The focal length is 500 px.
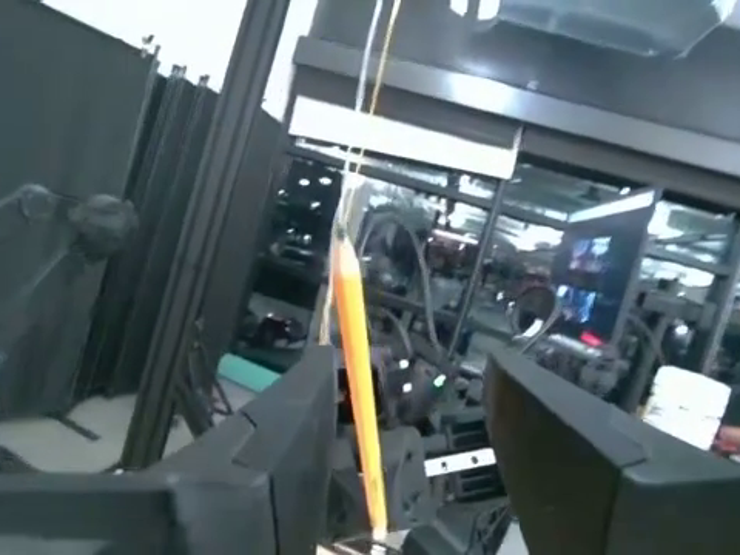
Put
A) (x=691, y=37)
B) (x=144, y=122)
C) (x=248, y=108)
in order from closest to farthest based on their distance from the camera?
(x=248, y=108) → (x=144, y=122) → (x=691, y=37)

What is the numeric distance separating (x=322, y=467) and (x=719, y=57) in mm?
4245

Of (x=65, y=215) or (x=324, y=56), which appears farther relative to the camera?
(x=324, y=56)

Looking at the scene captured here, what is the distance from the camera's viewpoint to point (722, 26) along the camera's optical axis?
3284mm

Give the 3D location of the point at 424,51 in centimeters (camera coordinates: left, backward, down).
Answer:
(-38.3, -348.3, -158.1)

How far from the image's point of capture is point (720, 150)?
3.35 m

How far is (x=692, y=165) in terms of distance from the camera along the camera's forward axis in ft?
11.15

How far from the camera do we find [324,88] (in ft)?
11.67

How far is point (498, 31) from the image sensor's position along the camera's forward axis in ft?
11.22

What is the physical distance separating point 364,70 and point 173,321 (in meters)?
3.31

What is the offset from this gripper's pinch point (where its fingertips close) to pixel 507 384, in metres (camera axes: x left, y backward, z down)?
(-0.014, 0.020, 0.000)

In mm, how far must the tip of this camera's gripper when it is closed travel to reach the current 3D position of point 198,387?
499

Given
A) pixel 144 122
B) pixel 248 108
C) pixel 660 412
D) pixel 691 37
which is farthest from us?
pixel 691 37

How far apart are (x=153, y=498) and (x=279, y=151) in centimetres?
366.7

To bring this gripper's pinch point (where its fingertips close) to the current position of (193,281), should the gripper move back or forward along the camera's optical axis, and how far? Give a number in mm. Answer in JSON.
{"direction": "forward", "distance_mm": 427}

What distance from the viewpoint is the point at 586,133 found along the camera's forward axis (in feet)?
11.24

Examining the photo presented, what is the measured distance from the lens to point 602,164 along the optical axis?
347.3 cm

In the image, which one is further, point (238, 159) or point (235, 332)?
point (235, 332)

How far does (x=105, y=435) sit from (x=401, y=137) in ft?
8.55

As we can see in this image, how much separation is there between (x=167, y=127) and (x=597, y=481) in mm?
2784

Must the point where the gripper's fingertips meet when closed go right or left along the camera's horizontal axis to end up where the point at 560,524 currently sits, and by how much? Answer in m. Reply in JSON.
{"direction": "right", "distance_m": 0.018}

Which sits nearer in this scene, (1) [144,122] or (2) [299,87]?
(1) [144,122]

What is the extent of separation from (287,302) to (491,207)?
1654 millimetres

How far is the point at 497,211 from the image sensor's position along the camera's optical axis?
3541 millimetres

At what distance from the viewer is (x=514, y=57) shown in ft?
11.24

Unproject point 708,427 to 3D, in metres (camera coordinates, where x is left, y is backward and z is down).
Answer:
(-0.586, -0.858, 0.260)

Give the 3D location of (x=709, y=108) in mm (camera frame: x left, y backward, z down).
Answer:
(-2288, -3333, -1137)
